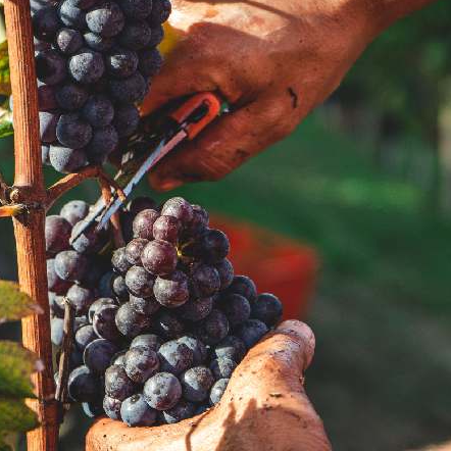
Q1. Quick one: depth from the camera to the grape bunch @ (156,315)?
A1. approx. 0.496 meters

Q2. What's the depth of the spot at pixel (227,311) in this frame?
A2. approx. 0.501 meters

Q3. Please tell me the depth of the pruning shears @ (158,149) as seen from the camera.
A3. approx. 0.530 meters

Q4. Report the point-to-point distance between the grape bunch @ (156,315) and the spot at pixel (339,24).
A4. approx. 0.191 meters

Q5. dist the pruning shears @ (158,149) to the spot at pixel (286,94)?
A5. approx. 0.092 meters

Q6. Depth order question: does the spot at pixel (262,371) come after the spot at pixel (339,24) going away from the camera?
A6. no

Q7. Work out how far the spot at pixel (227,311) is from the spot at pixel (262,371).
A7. approx. 0.051 meters

